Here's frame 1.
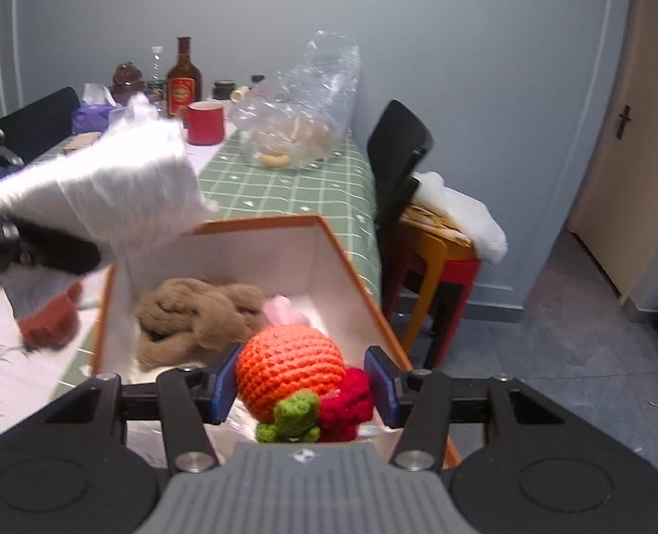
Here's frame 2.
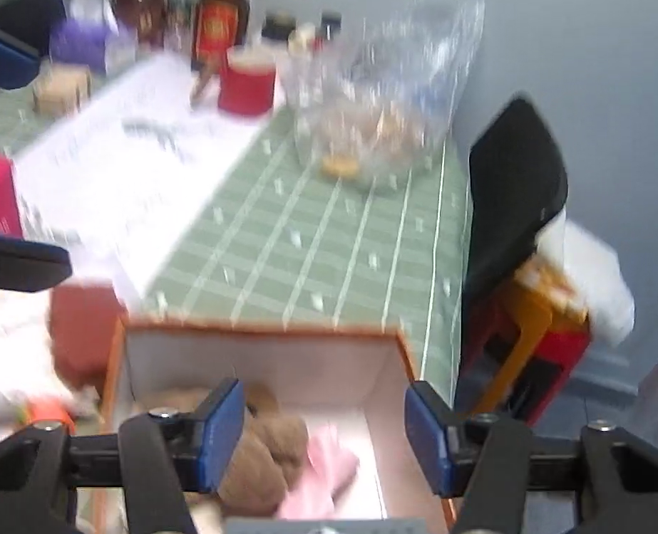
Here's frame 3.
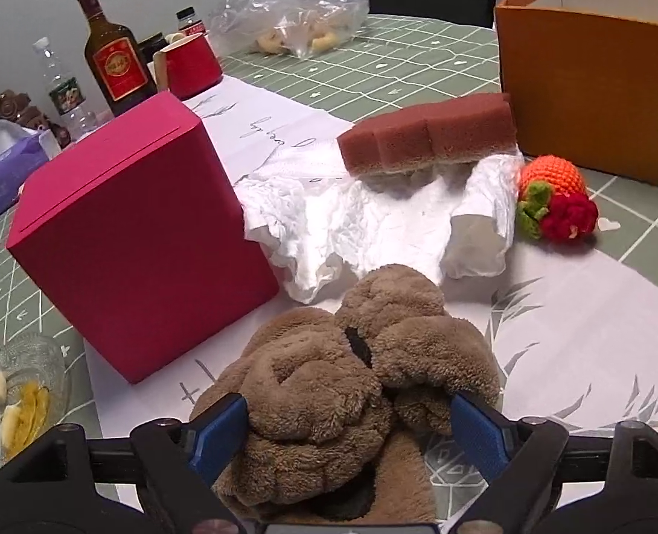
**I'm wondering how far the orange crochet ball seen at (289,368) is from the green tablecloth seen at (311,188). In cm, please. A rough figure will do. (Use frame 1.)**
About 60 centimetres

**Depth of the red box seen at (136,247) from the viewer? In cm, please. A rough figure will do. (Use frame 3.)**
About 22 centimetres

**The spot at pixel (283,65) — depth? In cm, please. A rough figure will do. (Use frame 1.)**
About 97 centimetres

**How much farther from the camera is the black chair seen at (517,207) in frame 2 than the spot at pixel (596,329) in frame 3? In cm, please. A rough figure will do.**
47 centimetres

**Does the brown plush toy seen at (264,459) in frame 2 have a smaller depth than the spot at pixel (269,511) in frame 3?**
Nope

